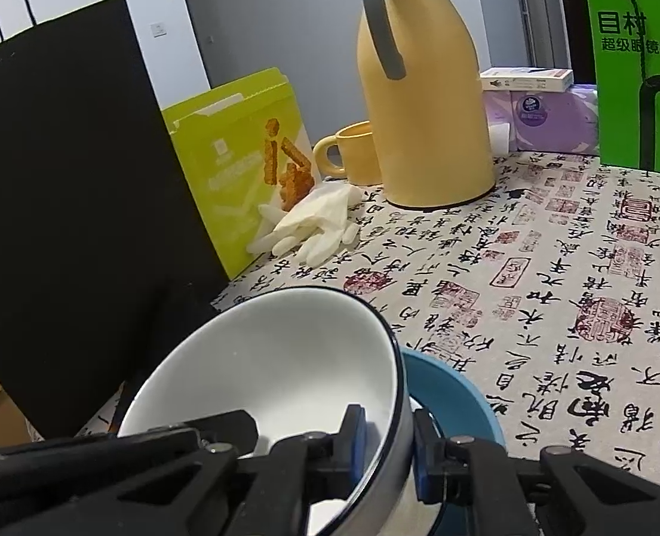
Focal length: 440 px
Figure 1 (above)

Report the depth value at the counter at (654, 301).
Around 0.271 m
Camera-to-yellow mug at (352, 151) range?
Around 0.616 m
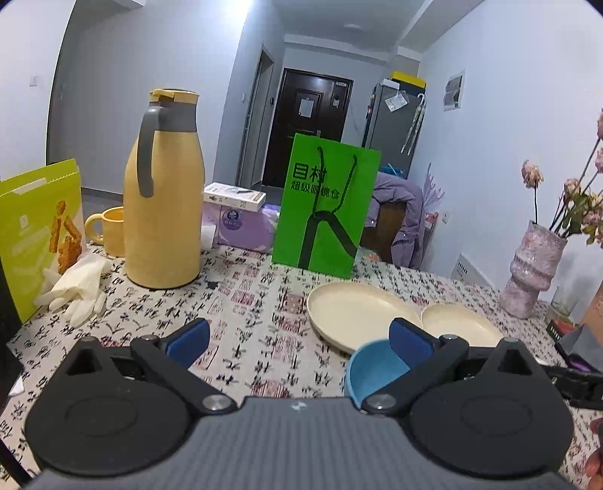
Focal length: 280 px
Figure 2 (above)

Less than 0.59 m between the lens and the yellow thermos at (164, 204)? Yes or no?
Yes
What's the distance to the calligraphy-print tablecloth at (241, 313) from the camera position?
Around 0.417 m
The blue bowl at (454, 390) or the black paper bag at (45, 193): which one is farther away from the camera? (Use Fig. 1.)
The black paper bag
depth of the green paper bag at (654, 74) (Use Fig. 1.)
Around 0.400 m
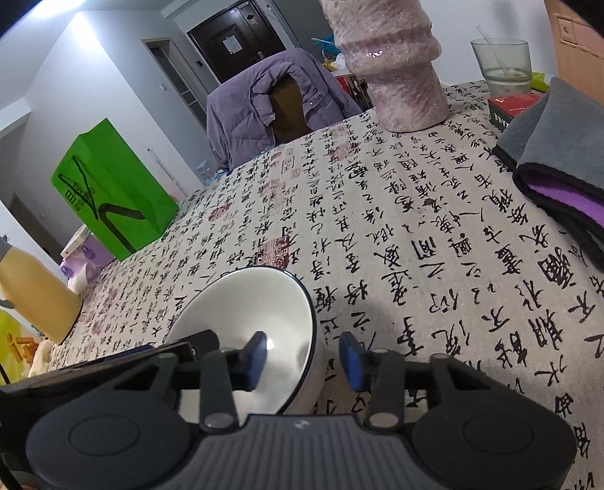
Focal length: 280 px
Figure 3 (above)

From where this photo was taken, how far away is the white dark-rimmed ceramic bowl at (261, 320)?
Around 0.170 m
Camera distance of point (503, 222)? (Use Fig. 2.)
Around 1.153 m
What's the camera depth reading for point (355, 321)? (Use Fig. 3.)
Around 0.188 m
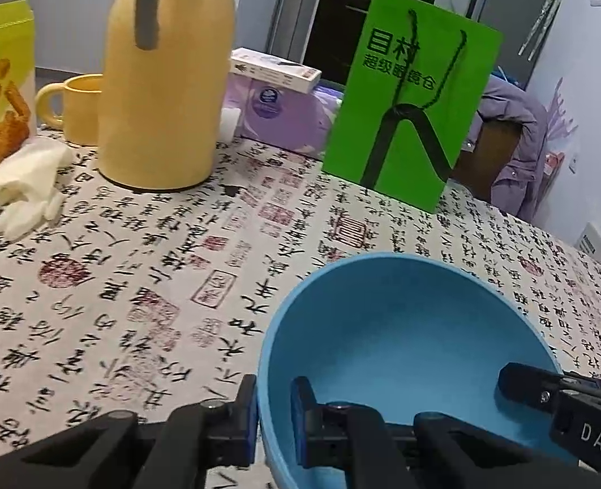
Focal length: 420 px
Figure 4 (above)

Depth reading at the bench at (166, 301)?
Around 0.315 m
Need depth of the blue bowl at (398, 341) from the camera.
Around 0.208 m
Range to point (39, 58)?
Around 2.762 m
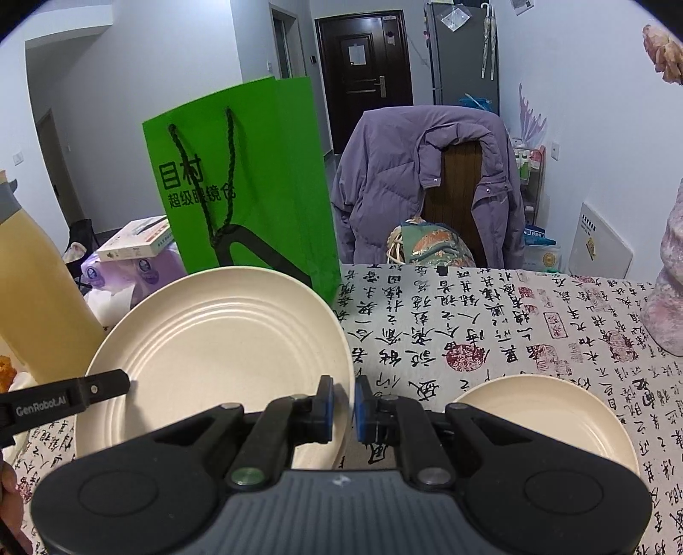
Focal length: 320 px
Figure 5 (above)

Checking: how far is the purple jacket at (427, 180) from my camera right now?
Around 0.833 m
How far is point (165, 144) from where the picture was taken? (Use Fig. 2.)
Around 0.344 m
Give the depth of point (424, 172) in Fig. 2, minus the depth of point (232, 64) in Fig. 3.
-1.014 m
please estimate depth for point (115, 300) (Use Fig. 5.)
Around 0.400 m
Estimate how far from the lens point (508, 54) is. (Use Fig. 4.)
Around 2.525 m
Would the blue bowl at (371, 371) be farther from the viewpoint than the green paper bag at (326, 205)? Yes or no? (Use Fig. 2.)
No
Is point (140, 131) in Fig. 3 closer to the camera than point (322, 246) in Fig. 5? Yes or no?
No
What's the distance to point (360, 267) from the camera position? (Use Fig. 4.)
Around 0.196 m
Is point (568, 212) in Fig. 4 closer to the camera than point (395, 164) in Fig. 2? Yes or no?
Yes
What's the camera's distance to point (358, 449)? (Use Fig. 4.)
Around 0.078 m
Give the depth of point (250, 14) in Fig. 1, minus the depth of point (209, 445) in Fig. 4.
3.223 m
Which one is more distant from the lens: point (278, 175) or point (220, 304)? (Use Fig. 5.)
Point (278, 175)
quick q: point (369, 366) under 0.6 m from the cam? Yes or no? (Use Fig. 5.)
Yes
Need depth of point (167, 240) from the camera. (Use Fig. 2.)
Around 0.393 m
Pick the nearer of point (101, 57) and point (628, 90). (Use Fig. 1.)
Point (101, 57)
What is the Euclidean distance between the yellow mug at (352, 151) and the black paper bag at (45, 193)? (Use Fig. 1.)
Around 0.420 m
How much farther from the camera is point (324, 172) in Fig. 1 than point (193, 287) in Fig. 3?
0.369 m
